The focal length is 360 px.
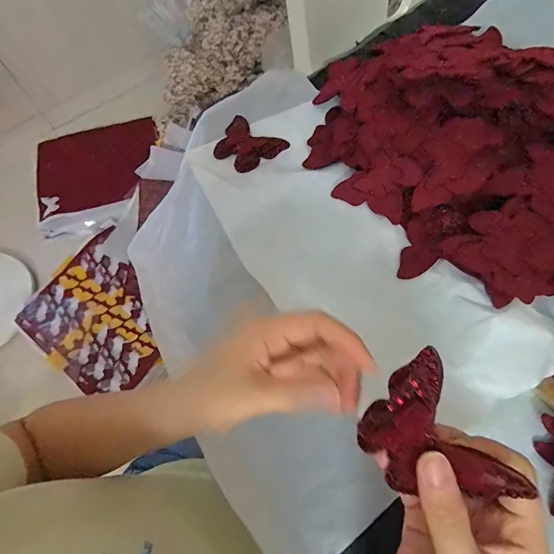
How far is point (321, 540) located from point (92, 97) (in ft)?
5.33

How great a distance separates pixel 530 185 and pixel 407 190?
0.11 meters

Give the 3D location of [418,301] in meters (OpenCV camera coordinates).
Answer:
(0.139, 0.024, 0.353)

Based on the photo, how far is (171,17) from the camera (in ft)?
4.15

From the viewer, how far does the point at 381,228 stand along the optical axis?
39.0 centimetres

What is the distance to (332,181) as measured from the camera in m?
0.41

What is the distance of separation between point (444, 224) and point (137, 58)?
1.49 meters

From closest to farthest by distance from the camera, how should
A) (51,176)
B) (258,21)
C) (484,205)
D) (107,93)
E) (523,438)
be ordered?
1. (523,438)
2. (484,205)
3. (258,21)
4. (51,176)
5. (107,93)

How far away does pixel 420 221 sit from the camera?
1.241ft

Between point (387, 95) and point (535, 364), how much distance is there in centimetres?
30.0

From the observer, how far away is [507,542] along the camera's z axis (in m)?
0.19

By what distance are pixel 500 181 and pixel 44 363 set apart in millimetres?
1191

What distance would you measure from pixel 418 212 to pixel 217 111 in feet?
0.95

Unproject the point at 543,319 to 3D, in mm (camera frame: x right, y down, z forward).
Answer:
(247, 40, 334)

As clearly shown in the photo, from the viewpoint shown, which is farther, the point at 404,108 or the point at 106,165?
the point at 106,165

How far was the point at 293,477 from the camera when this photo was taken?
1.063 feet

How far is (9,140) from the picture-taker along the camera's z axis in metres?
1.28

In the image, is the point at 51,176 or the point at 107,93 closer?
the point at 51,176

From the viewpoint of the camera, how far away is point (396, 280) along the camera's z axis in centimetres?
36.7

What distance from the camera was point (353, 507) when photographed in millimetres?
305

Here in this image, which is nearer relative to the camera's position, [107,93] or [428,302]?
[428,302]

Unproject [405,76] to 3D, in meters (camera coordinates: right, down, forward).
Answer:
(0.135, -0.212, 0.380)

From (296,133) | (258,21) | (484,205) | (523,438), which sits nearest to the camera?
(523,438)
